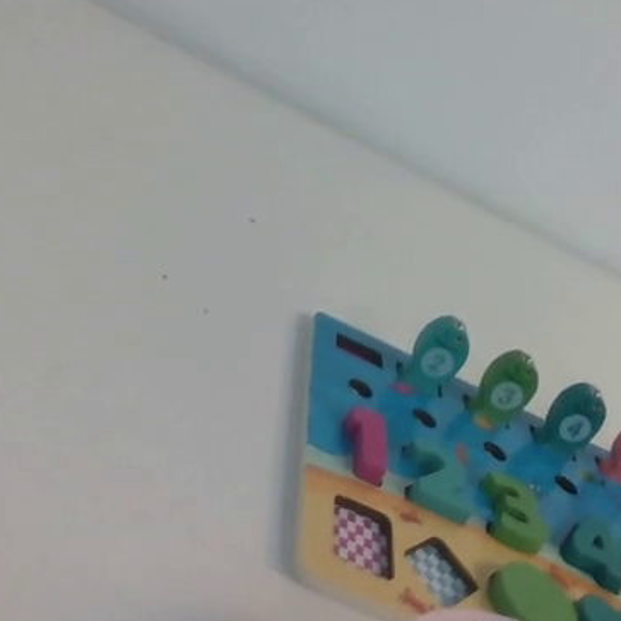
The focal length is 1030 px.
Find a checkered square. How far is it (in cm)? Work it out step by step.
Location: (361, 543)
Endpoints: (334, 527), (389, 555)
Span in pixels = √((389 - 334)² + (555 - 527)²) = 62 px
Physical span ≈ 2.2 cm
Distance from the camera = focal length · physical span / span in pixels = 1030 · 2.2 / 62 = 36.5 cm
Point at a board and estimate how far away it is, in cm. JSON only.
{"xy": [445, 498], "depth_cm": 39.7}
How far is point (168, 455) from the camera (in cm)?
35.6
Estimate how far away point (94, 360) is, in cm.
37.4
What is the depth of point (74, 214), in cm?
44.1
